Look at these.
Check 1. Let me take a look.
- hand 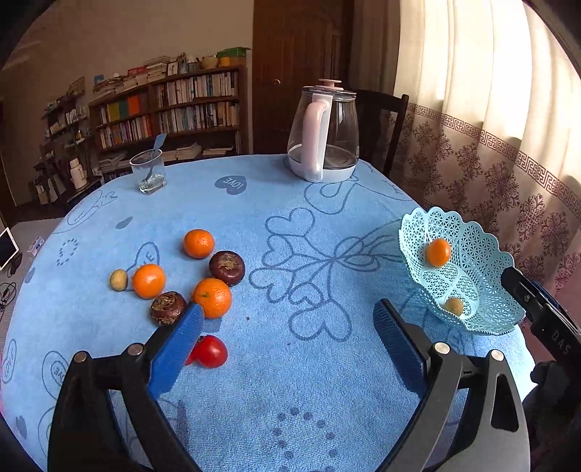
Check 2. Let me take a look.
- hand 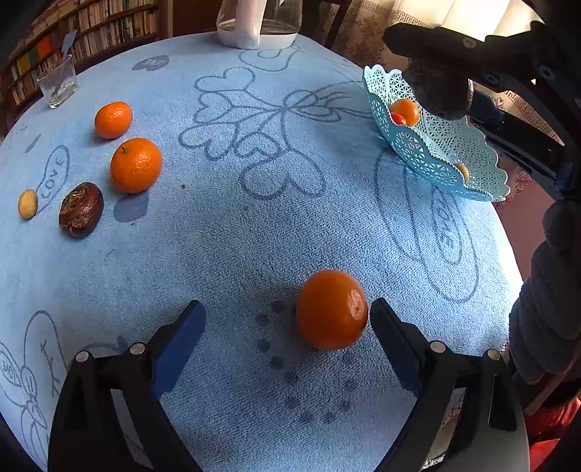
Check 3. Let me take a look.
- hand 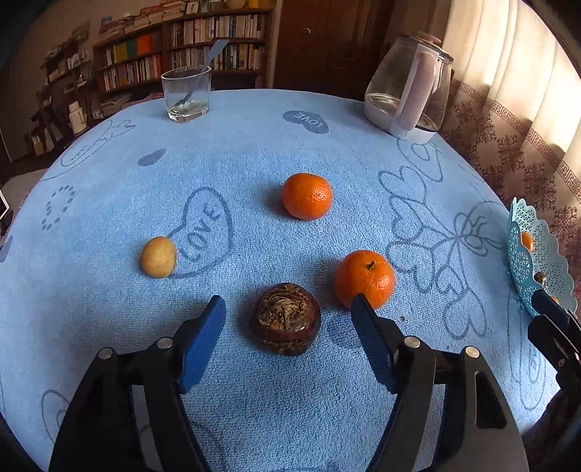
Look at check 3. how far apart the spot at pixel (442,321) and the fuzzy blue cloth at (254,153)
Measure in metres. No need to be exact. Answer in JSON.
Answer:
{"answer_m": 0.24}
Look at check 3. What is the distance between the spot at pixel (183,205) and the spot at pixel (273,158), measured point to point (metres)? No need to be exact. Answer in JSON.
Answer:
{"answer_m": 0.10}
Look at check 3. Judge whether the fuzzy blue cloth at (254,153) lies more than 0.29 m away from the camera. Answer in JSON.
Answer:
{"answer": false}
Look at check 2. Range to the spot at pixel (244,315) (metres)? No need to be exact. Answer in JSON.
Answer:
{"answer_m": 0.11}
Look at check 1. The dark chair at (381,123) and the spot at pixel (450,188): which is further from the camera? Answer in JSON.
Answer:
{"answer": "dark chair at (381,123)"}
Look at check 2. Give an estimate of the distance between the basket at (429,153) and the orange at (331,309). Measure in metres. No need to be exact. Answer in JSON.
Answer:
{"answer_m": 0.13}
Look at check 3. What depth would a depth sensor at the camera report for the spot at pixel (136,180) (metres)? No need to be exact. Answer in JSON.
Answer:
{"answer_m": 0.18}
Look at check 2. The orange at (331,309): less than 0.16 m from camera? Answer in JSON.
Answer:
{"answer": true}
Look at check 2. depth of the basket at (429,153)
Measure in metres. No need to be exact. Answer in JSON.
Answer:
{"answer_m": 0.13}
